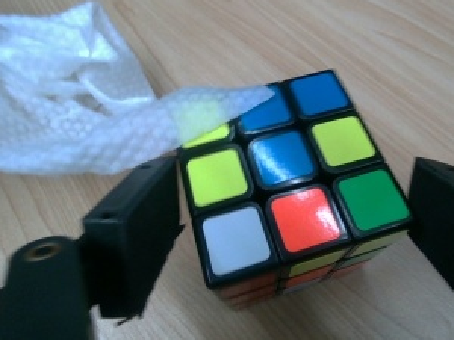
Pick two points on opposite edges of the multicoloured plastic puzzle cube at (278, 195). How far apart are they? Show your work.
Physical size ≈ 4.9 cm
Endpoints: (196, 241), (372, 144)
Size in the image = sqrt((372 - 196)^2 + (241 - 144)^2) = 201 px
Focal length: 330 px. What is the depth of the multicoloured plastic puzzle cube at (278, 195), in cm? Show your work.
Distance = focal length * physical size / size in the image = 330 * 4.9 / 201 = 8.0 cm
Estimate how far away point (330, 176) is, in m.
0.08
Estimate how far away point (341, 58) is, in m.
0.19
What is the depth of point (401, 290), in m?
0.13
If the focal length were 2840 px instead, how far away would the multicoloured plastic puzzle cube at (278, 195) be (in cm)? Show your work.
Distance = focal length * physical size / size in the image = 2840 * 4.9 / 201 = 69.2 cm
